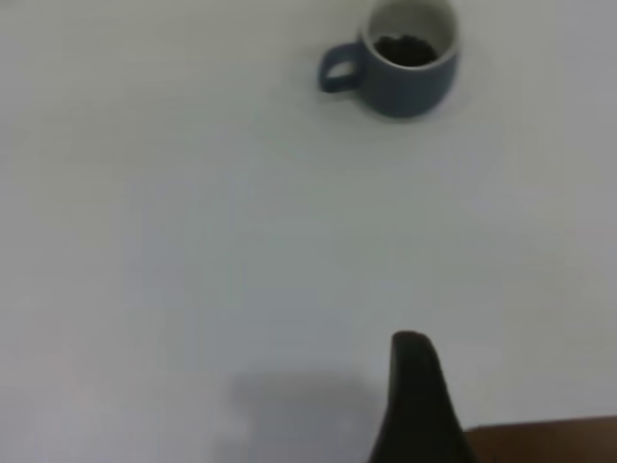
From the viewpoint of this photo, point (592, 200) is 524 mm away.
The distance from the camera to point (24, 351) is 511 mm.
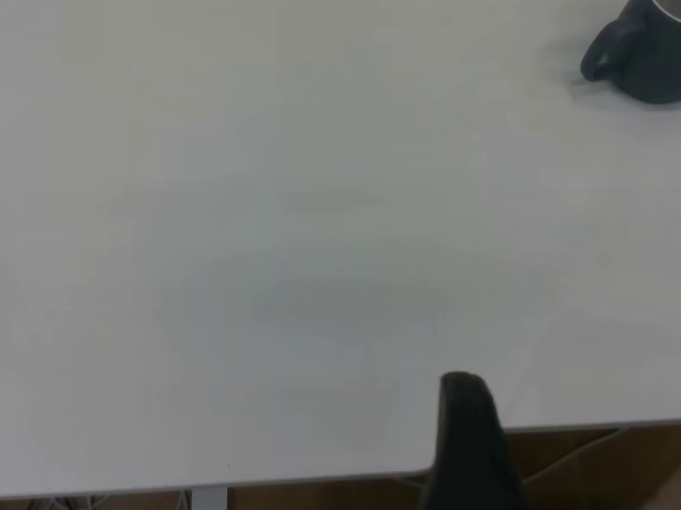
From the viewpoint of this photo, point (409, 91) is 577 mm away.
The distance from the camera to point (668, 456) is 1278 mm.
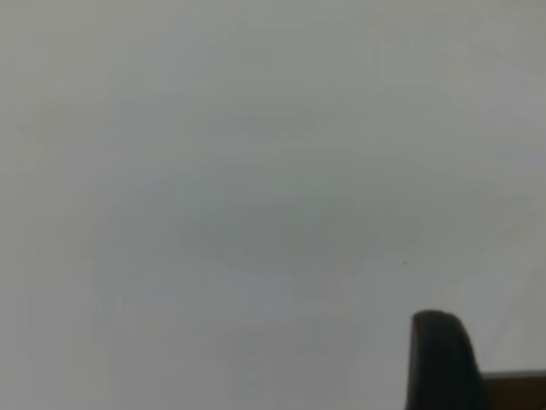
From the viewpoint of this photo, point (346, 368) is 459 mm away.
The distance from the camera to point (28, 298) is 484 mm.
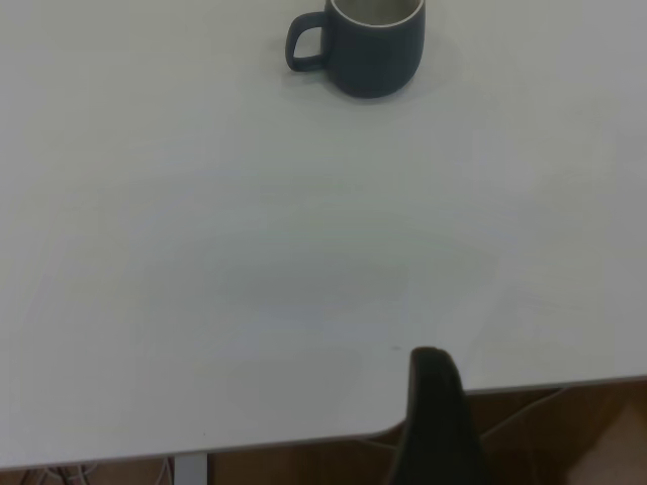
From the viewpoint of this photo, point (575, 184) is 537 mm away.
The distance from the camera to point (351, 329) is 479 mm.
